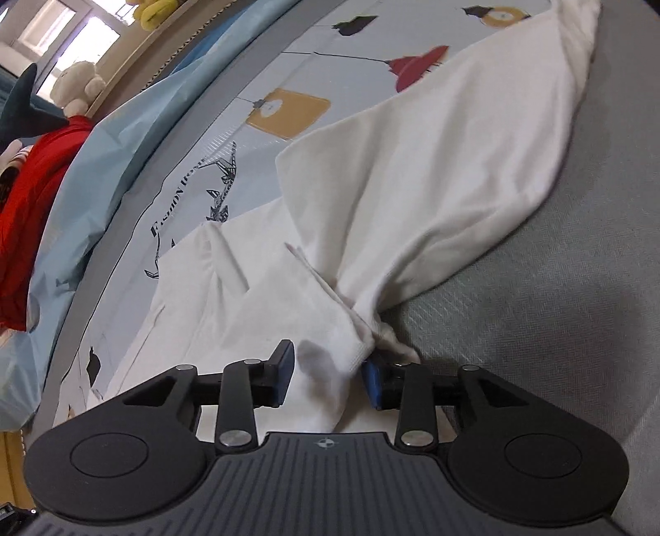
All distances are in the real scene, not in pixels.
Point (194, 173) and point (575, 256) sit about 40 cm from each other.
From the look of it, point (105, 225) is 49 cm from the camera.
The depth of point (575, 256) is 13 cm.
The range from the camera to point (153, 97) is 47 cm.
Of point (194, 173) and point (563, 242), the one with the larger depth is point (194, 173).
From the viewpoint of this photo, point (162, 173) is 42 cm away.
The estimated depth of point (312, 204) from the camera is 20 cm.
